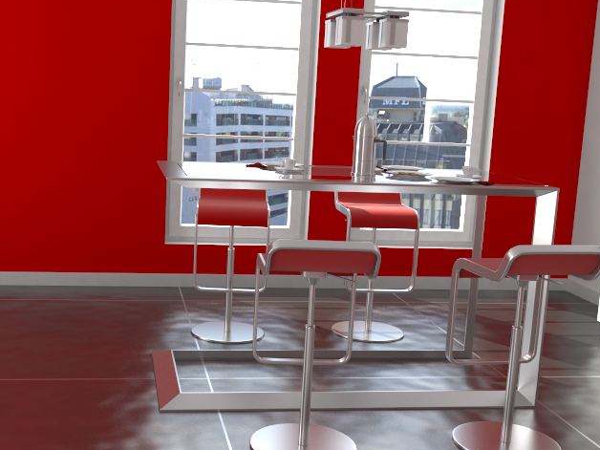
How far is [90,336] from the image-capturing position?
455 centimetres

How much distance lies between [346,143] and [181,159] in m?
1.15

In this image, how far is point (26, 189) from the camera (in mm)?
5522

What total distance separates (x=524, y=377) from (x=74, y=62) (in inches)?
134

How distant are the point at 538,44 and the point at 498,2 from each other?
1.34 ft

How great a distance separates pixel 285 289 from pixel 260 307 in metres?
0.57

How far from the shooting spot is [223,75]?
5.80 meters

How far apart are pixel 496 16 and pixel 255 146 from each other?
1940 mm

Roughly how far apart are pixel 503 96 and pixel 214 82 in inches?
80.6

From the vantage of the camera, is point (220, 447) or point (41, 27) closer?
point (220, 447)

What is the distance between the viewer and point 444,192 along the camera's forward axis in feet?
12.3

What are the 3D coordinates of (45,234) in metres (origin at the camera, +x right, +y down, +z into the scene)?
(-1.72, 0.06, 5.59)

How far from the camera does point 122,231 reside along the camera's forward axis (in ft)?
18.7

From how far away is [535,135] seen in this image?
6227mm

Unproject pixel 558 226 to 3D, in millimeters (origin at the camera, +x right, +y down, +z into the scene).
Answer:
(1883, 15, 6384)

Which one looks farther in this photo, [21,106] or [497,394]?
[21,106]

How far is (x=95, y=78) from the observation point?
217 inches

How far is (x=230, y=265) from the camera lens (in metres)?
4.72

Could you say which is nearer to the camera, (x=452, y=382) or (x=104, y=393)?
(x=104, y=393)

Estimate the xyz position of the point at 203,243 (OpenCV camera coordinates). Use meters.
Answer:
(-0.68, 0.13, 5.89)

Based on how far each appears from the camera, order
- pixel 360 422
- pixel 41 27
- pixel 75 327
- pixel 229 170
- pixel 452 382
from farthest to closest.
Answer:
1. pixel 41 27
2. pixel 75 327
3. pixel 452 382
4. pixel 229 170
5. pixel 360 422

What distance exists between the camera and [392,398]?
3.82m

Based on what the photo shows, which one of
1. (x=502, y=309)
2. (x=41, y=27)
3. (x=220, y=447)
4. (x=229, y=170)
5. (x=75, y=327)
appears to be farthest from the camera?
(x=502, y=309)
